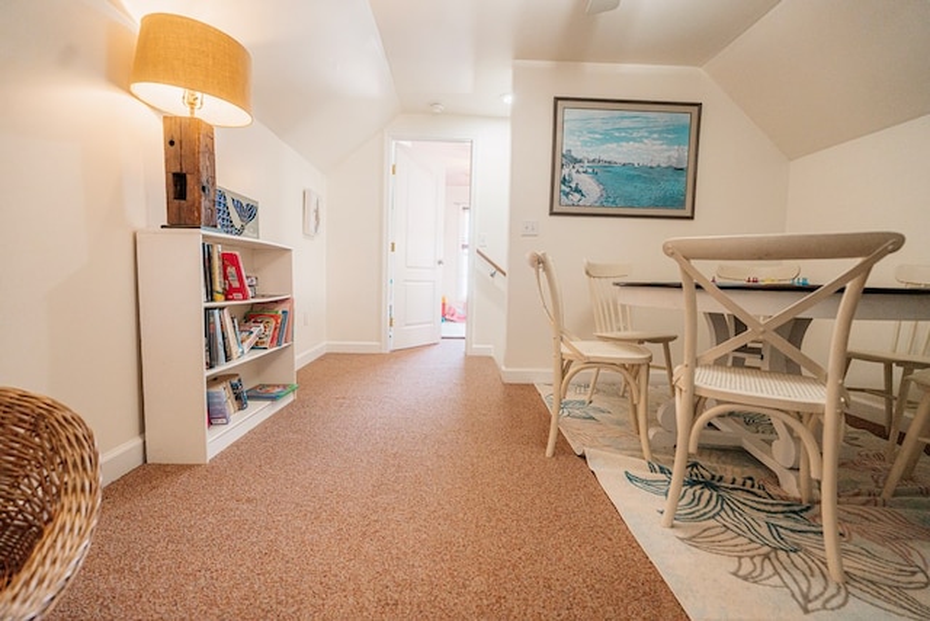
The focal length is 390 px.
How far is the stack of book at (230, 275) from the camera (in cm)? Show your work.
Endpoints: (216, 243), (216, 301)
Real size ≈ 24.9 cm
Apparent size = 301 − 243 = 58 px
Depth = focal length × real size / apparent size = 390 × 24.9 / 58 = 167.4 cm
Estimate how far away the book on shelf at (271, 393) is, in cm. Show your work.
Endpoints: (245, 391), (295, 391)
Real size ≈ 27.6 cm
Apparent size = 295 − 245 = 50 px
Depth = focal length × real size / apparent size = 390 × 27.6 / 50 = 215.3 cm
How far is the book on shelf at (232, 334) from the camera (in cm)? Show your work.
Endpoints: (227, 307), (234, 360)
Real size ≈ 23.2 cm
Apparent size = √((234 − 227)² + (360 − 307)²) = 53 px
Depth = focal length × real size / apparent size = 390 × 23.2 / 53 = 170.7 cm
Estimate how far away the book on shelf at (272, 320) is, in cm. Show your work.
Endpoints: (271, 301), (271, 348)
Real size ≈ 26.3 cm
Apparent size = 348 − 301 = 47 px
Depth = focal length × real size / apparent size = 390 × 26.3 / 47 = 218.2 cm
